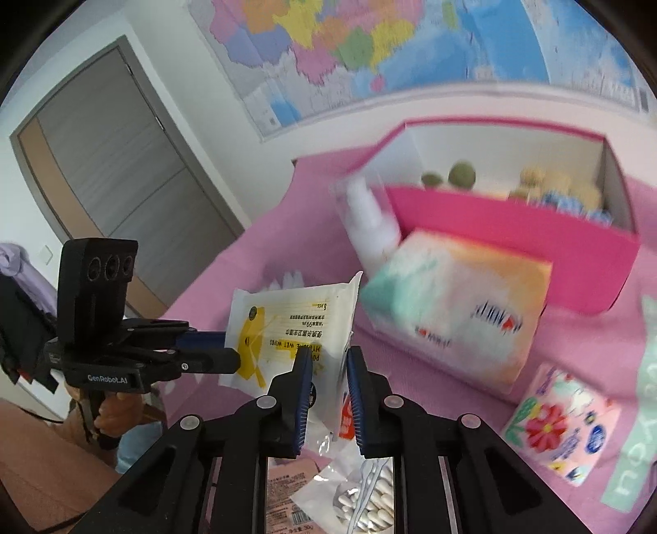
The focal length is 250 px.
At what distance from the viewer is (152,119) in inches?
34.67

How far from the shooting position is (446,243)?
178 mm

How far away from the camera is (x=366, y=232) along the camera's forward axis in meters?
0.200

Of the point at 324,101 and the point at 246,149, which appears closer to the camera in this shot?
the point at 324,101

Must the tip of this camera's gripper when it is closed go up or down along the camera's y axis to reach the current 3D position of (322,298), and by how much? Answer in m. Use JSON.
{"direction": "up", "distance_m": 0.031}

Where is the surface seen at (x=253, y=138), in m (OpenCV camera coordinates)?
(-0.256, -0.503, 0.711)

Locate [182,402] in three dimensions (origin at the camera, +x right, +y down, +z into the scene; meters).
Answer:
(-0.186, 0.143, 0.255)

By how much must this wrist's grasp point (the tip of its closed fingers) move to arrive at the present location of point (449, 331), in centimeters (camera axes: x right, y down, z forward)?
(6.9, -1.1, 0.7)

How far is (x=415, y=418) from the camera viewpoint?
0.064m

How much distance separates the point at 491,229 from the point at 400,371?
0.127 metres

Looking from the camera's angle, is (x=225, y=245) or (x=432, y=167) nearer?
(x=432, y=167)

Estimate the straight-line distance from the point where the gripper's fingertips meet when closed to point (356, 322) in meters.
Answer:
0.104

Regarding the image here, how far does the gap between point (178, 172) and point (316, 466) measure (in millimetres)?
1473

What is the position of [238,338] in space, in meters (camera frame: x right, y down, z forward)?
(-0.064, 0.034, 0.167)

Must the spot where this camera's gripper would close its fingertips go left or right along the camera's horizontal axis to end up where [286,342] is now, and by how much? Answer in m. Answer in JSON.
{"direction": "left", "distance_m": 0.026}

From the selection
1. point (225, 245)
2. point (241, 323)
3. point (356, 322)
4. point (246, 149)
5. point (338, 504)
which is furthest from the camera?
point (225, 245)

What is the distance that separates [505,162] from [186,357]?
38.4 centimetres

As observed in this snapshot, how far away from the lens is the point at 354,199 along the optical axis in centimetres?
18.7

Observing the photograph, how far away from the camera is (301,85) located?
409mm

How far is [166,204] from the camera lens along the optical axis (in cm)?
111.4

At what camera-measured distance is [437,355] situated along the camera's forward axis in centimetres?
16.3

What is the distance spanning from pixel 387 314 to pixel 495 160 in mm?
259

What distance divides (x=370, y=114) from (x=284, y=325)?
41.9 centimetres

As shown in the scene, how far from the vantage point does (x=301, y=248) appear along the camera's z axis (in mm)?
370

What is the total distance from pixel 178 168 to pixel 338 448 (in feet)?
4.858

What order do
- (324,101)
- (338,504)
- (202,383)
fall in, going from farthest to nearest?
(324,101), (202,383), (338,504)

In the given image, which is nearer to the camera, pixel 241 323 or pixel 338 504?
pixel 338 504
